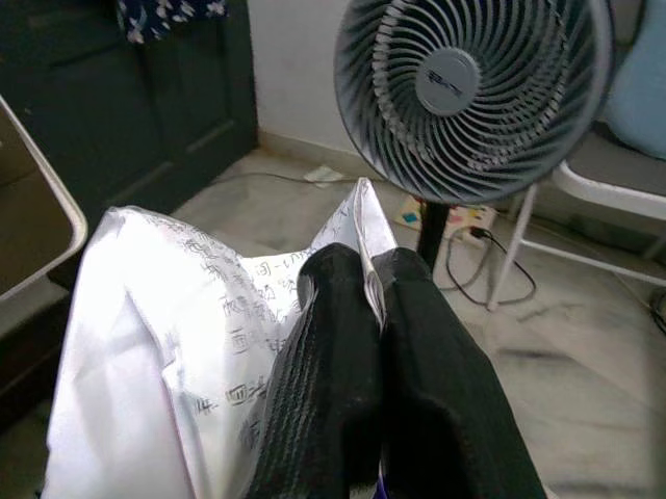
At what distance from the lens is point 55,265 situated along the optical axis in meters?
0.432

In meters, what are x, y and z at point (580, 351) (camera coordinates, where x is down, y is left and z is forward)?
(0.234, -0.565, 0.956)

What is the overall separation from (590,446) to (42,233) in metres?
0.966

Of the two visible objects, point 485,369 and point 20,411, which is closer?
point 485,369

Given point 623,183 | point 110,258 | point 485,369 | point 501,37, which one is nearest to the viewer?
point 485,369

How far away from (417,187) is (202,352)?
0.411m

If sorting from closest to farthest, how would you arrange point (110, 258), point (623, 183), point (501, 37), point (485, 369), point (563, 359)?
point (485, 369), point (110, 258), point (501, 37), point (623, 183), point (563, 359)

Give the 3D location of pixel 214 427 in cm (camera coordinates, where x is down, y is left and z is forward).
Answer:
(3.3, 2.1, 7.9)

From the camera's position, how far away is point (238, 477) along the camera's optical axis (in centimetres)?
7.5

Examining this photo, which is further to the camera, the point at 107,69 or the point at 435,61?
the point at 107,69

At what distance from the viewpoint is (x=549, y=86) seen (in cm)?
37.1

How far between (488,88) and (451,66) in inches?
1.60

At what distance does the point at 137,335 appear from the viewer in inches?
3.40

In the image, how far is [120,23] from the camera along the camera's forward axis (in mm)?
880

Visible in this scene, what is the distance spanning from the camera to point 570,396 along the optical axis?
88.2 cm

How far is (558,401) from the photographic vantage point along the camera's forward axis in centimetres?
87.4

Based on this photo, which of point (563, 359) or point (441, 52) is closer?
point (441, 52)

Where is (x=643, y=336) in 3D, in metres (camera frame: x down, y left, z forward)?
(0.205, -0.733, 0.990)

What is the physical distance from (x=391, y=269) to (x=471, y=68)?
0.364m

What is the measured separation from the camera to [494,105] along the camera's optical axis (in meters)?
0.397

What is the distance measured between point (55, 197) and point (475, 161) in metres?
0.417

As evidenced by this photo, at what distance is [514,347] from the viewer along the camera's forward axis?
96.1cm

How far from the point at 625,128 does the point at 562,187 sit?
0.757 feet
